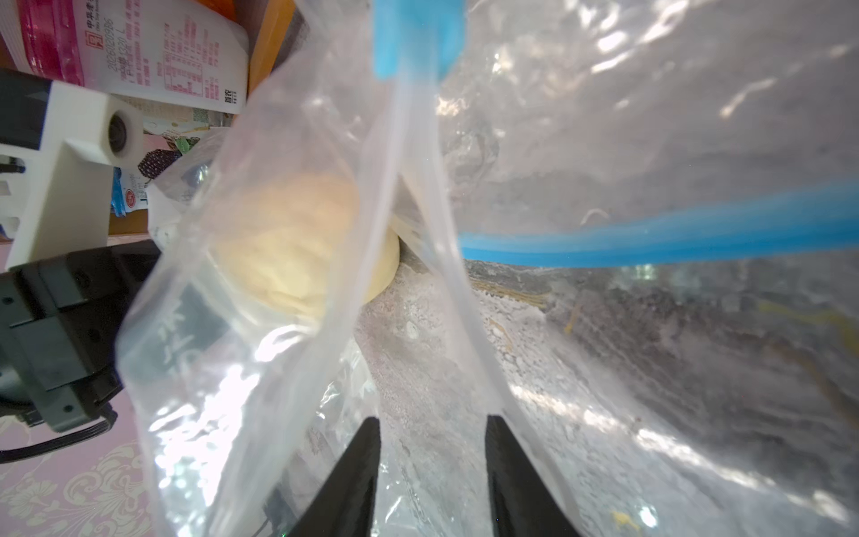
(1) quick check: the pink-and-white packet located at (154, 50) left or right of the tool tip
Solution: Left.
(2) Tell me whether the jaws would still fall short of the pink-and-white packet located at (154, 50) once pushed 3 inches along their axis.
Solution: Yes.
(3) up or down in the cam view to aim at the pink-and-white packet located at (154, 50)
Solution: Up.
